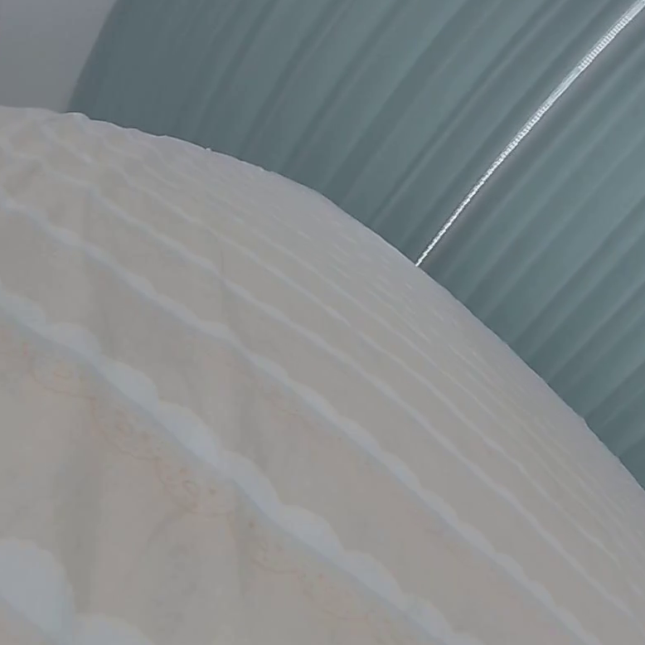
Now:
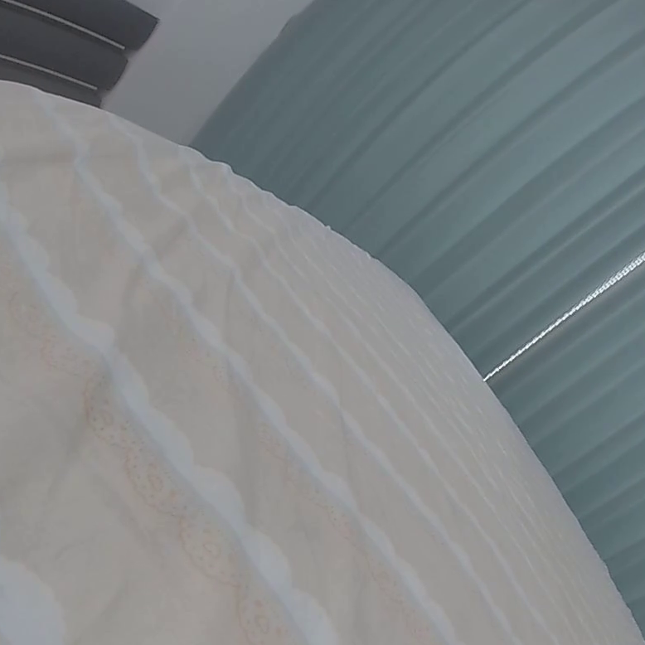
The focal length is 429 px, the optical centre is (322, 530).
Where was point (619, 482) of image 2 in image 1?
[579, 336]
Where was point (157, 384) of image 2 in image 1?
[10, 276]
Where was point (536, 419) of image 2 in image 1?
[481, 293]
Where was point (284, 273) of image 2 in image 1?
[153, 186]
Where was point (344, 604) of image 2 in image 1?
[226, 417]
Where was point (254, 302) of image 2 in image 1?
[116, 209]
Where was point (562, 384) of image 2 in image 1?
[498, 251]
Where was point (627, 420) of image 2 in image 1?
[572, 272]
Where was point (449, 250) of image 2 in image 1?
[351, 147]
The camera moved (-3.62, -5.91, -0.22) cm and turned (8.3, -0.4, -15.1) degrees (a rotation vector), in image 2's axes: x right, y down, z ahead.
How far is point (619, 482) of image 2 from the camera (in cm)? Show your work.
In image 1: (579, 336)
Lens distortion: too large to triangulate
Estimated depth ≈ 133.2 cm
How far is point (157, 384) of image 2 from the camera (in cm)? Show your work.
In image 1: (10, 276)
Lens distortion: too large to triangulate
Estimated depth ≈ 16.1 cm
